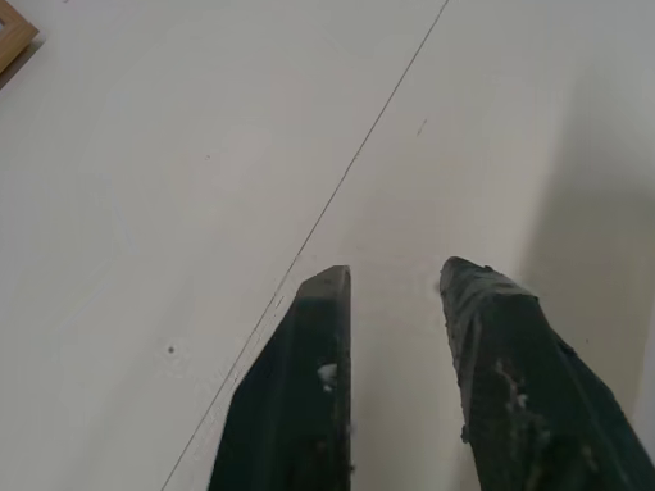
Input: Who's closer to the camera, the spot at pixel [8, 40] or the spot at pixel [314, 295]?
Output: Of the spot at pixel [314, 295] and the spot at pixel [8, 40], the one nearer the lens is the spot at pixel [314, 295].
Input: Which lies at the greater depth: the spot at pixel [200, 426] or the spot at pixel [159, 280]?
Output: Checking the spot at pixel [200, 426] against the spot at pixel [159, 280], the farther from the camera turns out to be the spot at pixel [159, 280].
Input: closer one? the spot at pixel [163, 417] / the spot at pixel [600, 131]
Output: In the depth comparison of the spot at pixel [163, 417] and the spot at pixel [600, 131], the closer one is the spot at pixel [163, 417].
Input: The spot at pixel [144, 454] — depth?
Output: From the lens, the spot at pixel [144, 454] is about 19.7 centimeters away.
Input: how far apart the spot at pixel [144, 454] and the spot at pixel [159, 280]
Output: The distance of the spot at pixel [144, 454] from the spot at pixel [159, 280] is about 7.7 centimeters.
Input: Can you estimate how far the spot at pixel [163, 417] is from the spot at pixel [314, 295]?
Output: The estimated distance from the spot at pixel [163, 417] to the spot at pixel [314, 295] is 15.2 centimeters.
